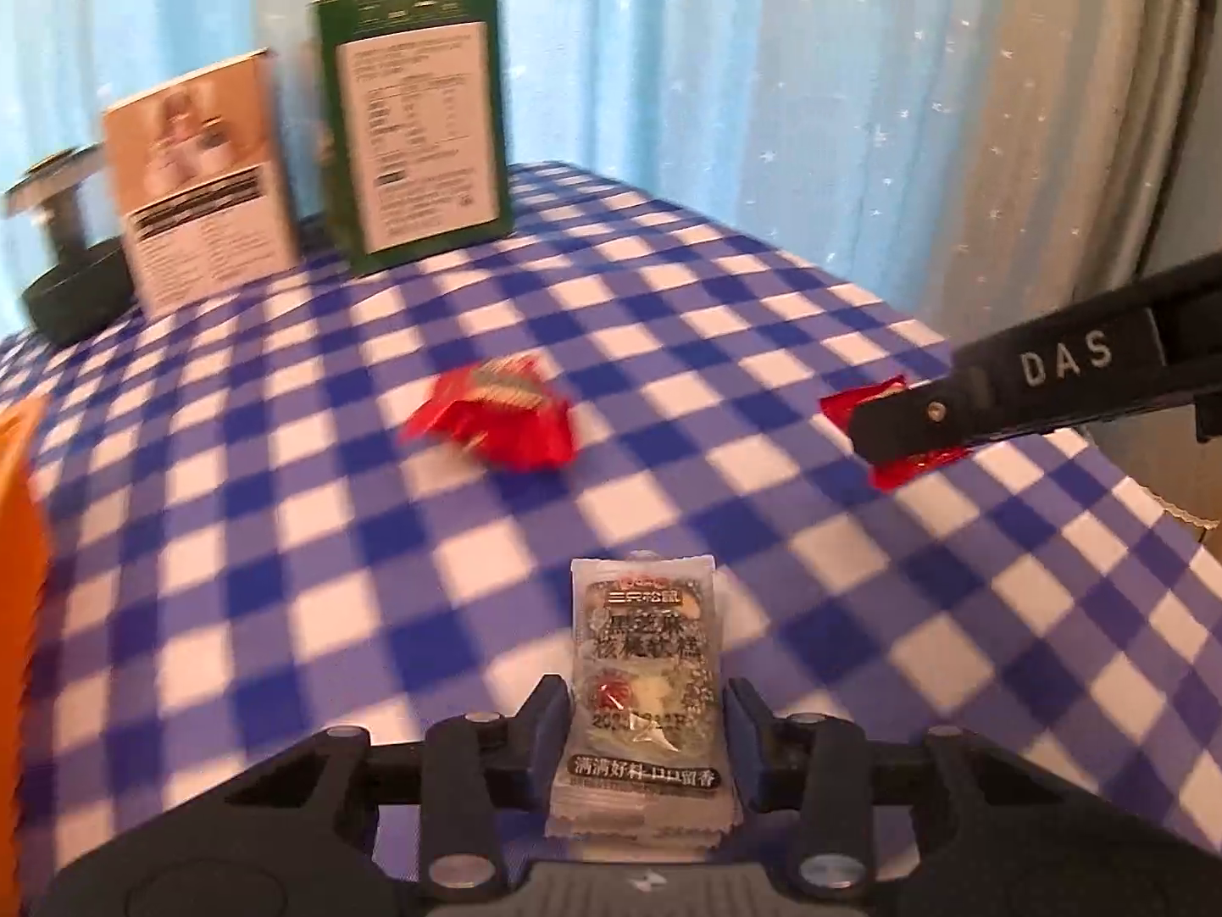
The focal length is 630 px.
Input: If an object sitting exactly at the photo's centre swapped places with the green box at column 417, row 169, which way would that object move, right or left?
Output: left
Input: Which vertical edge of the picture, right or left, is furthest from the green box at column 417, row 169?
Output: right
